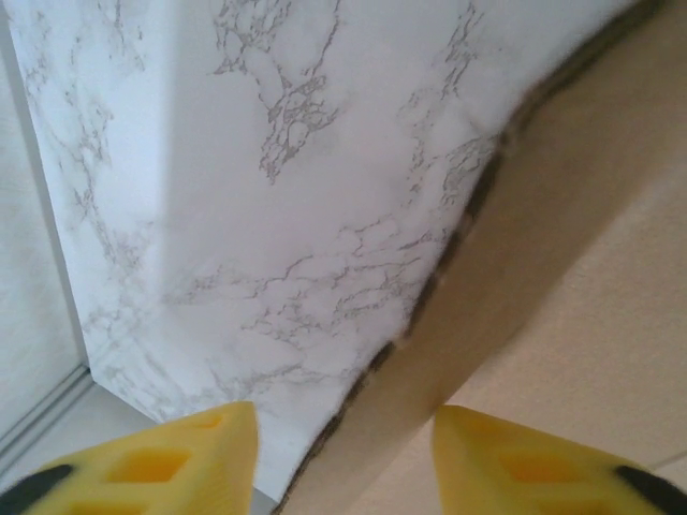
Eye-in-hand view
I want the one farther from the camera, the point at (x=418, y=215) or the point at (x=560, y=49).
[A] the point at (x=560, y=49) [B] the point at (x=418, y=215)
[B] the point at (x=418, y=215)
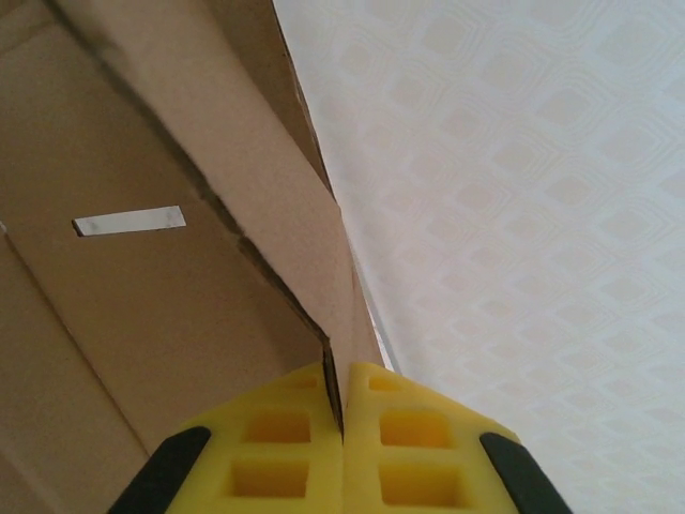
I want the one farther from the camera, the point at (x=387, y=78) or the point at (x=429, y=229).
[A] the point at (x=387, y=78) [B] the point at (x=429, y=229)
[B] the point at (x=429, y=229)
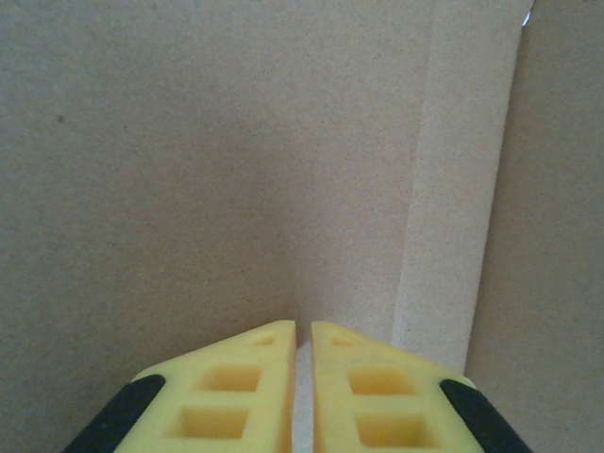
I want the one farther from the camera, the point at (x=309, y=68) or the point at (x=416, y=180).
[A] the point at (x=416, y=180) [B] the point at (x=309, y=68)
[A] the point at (x=416, y=180)
